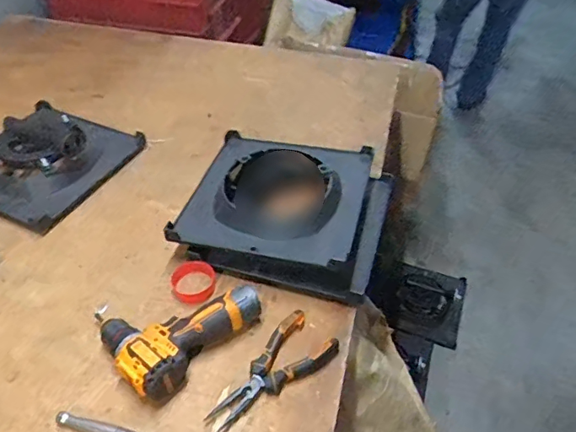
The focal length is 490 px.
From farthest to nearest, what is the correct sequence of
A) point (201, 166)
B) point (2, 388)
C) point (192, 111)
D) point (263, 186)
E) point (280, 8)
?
1. point (280, 8)
2. point (192, 111)
3. point (201, 166)
4. point (263, 186)
5. point (2, 388)

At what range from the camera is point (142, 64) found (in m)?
1.29

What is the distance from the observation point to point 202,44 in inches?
52.88

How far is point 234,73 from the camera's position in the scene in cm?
124.1

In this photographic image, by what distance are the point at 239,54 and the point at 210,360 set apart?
85.5 centimetres

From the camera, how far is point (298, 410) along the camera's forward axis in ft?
2.16

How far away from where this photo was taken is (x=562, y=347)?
5.482 feet

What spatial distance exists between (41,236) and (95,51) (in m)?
0.72

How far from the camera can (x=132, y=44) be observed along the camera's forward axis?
54.98 inches

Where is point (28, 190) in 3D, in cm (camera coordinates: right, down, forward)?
(-47.9, -4.7, 90.6)

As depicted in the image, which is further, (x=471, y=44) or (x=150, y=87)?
(x=471, y=44)

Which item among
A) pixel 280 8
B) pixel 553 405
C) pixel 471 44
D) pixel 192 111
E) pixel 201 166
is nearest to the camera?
pixel 201 166

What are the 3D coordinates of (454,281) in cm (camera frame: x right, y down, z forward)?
(59.7, 23.5, 176.4)

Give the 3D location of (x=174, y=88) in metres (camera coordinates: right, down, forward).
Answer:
(-0.280, -0.314, 1.207)

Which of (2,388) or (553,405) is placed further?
(553,405)

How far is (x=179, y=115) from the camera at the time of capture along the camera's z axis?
1.14 metres

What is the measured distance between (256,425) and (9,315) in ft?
1.36

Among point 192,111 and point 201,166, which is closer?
point 201,166

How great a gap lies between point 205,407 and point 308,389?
5.61 inches

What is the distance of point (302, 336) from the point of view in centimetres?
72.1

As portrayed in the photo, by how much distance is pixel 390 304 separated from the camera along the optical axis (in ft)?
5.44

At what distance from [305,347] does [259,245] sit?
0.587 ft

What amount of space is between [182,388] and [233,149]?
0.46 metres
